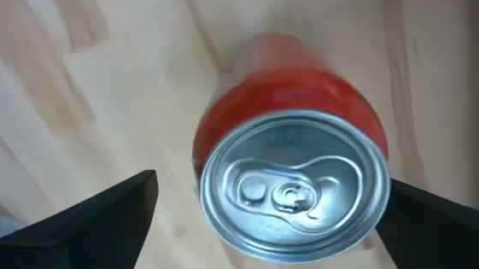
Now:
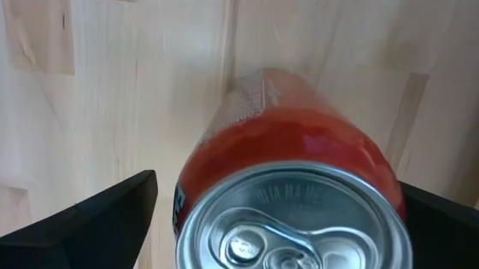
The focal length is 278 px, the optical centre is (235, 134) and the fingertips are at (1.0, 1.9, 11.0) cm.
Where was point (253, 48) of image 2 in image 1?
[222, 25]
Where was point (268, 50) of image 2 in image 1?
[236, 21]
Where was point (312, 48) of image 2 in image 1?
out of view
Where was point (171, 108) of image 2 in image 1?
[181, 108]
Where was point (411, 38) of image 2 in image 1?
out of view
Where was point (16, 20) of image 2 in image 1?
[40, 100]
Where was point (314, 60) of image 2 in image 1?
[279, 9]
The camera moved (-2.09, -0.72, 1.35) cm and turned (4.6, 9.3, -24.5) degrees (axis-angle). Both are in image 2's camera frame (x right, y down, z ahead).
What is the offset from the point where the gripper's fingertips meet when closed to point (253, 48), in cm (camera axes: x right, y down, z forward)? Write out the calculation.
Same point in image 1: (222, 25)
Lens distortion: small
With the camera's turn undone = (222, 25) rotated by (-4.6, -9.3, 24.5) degrees = (220, 44)
Parallax in x = 220 - 253 = -33 px
Pixels from centre = 220 - 235 = -15 px
Depth = (focal length * move right - pixels from centre * move ahead) / parallax = (278 * (-2.09) - (-15) * 1.35) / (-33) = (-581.02 - (-20.25)) / (-33) = -560.77 / (-33) = 17.0 cm
Right of the camera = (x - centre x) * depth / focal length = (253 - 235) * 17.0 / 278 = 1.1 cm
Down from the camera = (y - centre y) * depth / focal length = (48 - 134) * 17.0 / 278 = -5.3 cm
From the fingertips = (right, down, depth) - fingertips = (1.1, -5.3, 17.0) - (1.0, 1.9, 11.0) = (0.1, -7.2, 6.0) cm
Between the fingers? no
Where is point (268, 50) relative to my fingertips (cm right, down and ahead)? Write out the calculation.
Same point in image 1: (236, 21)
Lens distortion: small
With the camera's turn undone = (236, 21) rotated by (-4.6, -9.3, 24.5) degrees = (234, 47)
Parallax in x = 234 - 268 = -34 px
Pixels from centre = 234 - 235 = -1 px
Depth = (focal length * move right - pixels from centre * move ahead) / parallax = (278 * (-2.09) - (-1) * 1.35) / (-34) = (-581.02 - (-1.35)) / (-34) = -579.67 / (-34) = 17.0 cm
Right of the camera = (x - centre x) * depth / focal length = (268 - 235) * 17.0 / 278 = 2.0 cm
Down from the camera = (y - centre y) * depth / focal length = (50 - 134) * 17.0 / 278 = -5.1 cm
From the fingertips = (right, down, depth) - fingertips = (2.0, -5.1, 17.0) - (1.0, 1.9, 11.0) = (1.0, -7.0, 6.0) cm
Between the fingers? no
